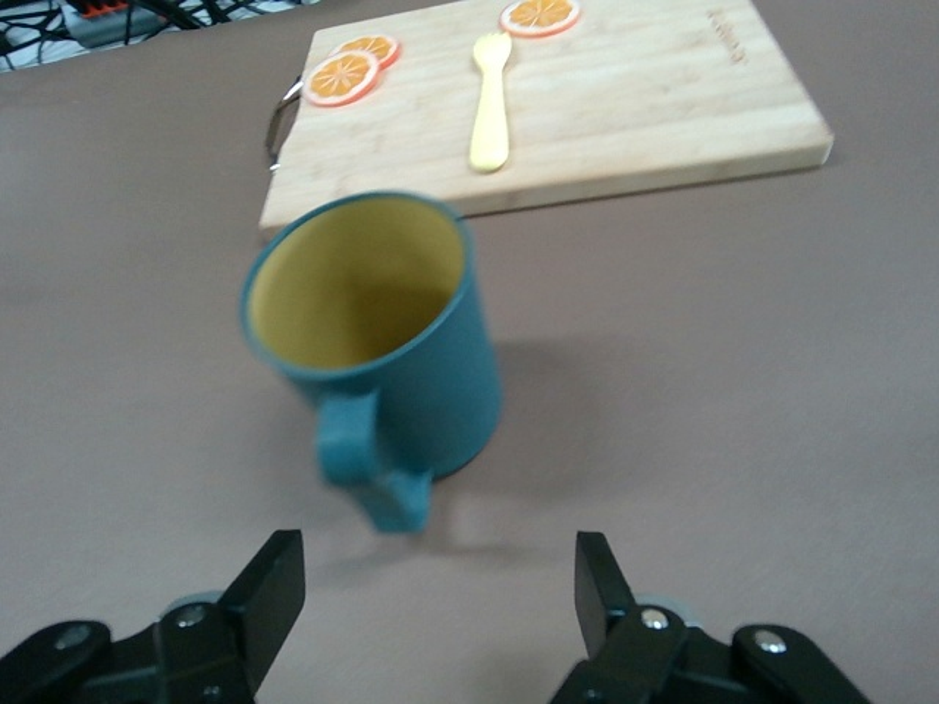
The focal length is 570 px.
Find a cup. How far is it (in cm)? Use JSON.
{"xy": [374, 336], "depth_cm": 27.4}
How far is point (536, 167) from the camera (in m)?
0.329
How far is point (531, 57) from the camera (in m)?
0.394
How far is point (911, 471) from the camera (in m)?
0.216
